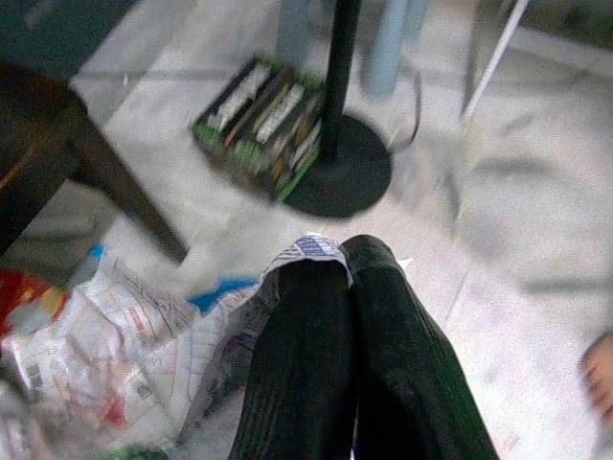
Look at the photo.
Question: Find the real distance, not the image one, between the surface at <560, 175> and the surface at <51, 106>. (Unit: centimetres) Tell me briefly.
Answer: Just about 92.9 centimeters.

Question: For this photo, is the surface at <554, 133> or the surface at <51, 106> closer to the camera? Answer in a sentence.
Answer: The surface at <51, 106> is closer to the camera.

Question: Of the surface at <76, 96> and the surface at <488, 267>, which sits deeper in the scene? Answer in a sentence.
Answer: That's the surface at <488, 267>.

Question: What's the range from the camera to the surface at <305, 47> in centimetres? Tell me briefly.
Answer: Estimated at 94.0 centimeters.

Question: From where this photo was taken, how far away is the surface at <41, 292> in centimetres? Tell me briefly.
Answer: About 63.3 centimeters.

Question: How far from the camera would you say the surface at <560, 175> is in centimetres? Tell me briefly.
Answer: 84.4 centimeters from the camera.

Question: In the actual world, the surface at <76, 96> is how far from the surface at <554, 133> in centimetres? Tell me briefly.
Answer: 94.0 centimeters

